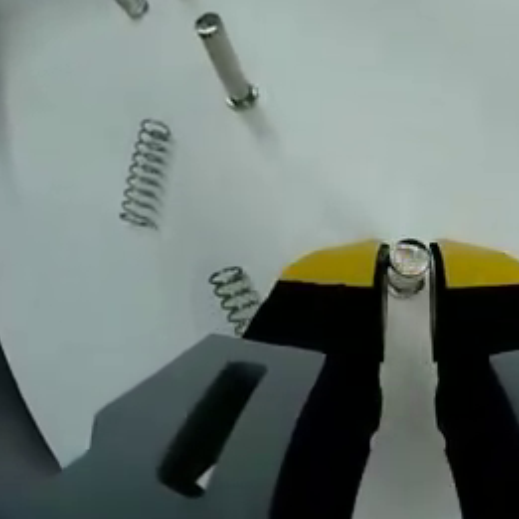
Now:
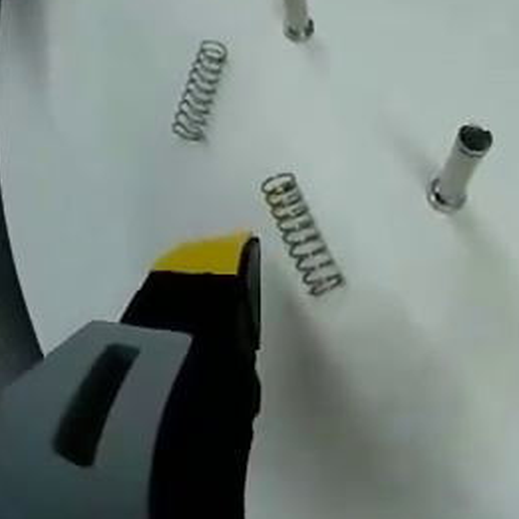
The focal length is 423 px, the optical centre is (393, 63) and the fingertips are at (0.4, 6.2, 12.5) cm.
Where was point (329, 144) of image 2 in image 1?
[277, 226]
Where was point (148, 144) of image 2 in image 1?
[102, 229]
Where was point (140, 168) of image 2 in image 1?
[97, 254]
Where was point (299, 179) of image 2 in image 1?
[246, 270]
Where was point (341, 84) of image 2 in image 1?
[289, 149]
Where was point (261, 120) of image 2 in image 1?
[209, 201]
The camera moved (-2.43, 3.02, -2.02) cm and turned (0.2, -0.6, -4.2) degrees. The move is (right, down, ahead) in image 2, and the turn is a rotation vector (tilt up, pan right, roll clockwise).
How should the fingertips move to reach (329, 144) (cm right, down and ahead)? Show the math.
Same point in image 1: (277, 226)
Lens distortion: too large to triangulate
Depth ≈ 18.7 cm
Right of the camera = (x - centre x) * depth / focal length = (329 - 393) * 18.7 / 423 = -2.8 cm
Down from the camera = (y - centre y) * depth / focal length = (144 - 63) * 18.7 / 423 = 3.6 cm
Offset = (right, down, depth) - fingertips = (-2.8, 3.6, 18.7) - (0.4, 6.2, 12.5) = (-3.2, -2.6, 6.2) cm
Would the fingertips close on that exact spot? no
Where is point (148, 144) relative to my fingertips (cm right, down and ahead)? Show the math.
Same point in image 1: (102, 229)
Lens distortion: too large to triangulate
Depth ≈ 17.9 cm
Right of the camera ≈ -12.0 cm
Down from the camera ≈ 4.0 cm
Offset = (right, down, depth) - fingertips = (-12.0, 4.0, 17.9) - (0.4, 6.2, 12.5) = (-12.4, -2.2, 5.4) cm
Would the fingertips close on that exact spot? no
